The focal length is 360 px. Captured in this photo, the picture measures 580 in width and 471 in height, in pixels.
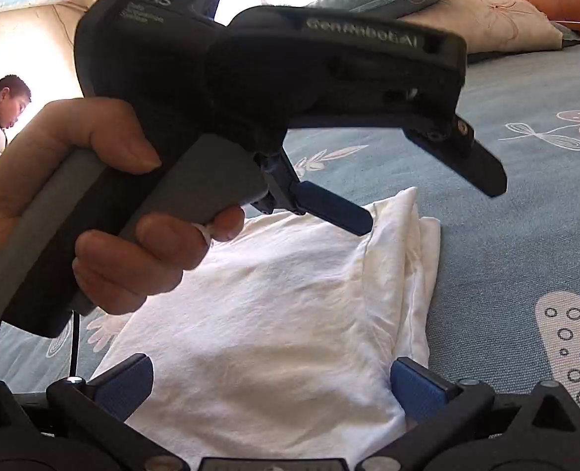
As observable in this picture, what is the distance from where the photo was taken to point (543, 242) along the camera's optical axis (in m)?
0.192

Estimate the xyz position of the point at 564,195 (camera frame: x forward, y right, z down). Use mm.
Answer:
(218, 204, -35)

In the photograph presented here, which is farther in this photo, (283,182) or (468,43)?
(468,43)

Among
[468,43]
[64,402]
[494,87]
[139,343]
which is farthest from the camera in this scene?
[468,43]

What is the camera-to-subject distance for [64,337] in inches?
14.42

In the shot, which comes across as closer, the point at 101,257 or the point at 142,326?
the point at 101,257

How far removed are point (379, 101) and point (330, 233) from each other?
148 millimetres

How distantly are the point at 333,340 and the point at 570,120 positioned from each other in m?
0.386

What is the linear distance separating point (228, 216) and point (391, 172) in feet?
0.873

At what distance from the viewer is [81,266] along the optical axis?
11.6 cm

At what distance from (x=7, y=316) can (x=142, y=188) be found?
7.1 cm

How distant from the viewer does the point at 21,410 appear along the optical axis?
6.1 cm

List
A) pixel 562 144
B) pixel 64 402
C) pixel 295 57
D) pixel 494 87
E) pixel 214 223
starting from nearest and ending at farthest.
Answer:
pixel 64 402, pixel 295 57, pixel 214 223, pixel 562 144, pixel 494 87

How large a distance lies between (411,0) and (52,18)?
2703 millimetres

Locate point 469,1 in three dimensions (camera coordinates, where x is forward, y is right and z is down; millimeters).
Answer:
(748, 478, -633)

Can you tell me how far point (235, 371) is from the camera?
0.183 m

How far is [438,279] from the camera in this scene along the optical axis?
211 millimetres

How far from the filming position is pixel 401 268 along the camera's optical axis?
205 millimetres

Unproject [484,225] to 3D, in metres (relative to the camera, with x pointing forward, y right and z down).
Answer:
(0.234, 0.136, -0.010)

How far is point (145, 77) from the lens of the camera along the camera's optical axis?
123 mm

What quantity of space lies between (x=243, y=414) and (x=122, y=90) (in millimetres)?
156

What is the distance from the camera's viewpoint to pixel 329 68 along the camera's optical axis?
0.110 meters
